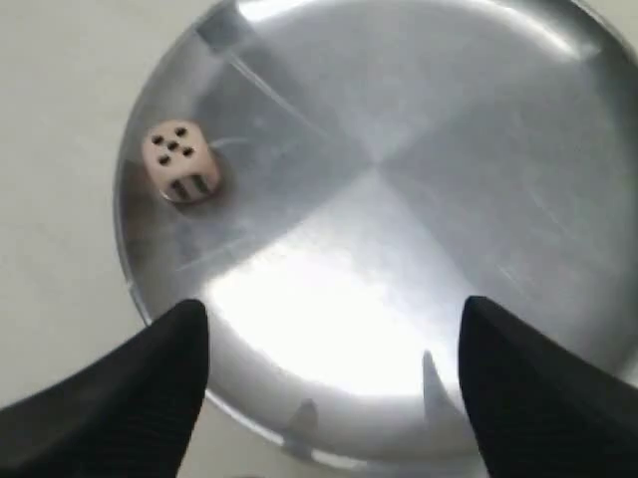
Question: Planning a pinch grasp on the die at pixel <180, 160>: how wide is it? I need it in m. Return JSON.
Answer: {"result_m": 0.032}

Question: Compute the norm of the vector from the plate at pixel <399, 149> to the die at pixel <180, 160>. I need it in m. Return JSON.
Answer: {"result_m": 0.107}

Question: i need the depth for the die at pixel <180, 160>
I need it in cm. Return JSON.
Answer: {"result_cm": 23.2}

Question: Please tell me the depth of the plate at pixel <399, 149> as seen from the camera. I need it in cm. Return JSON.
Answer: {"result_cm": 24.7}

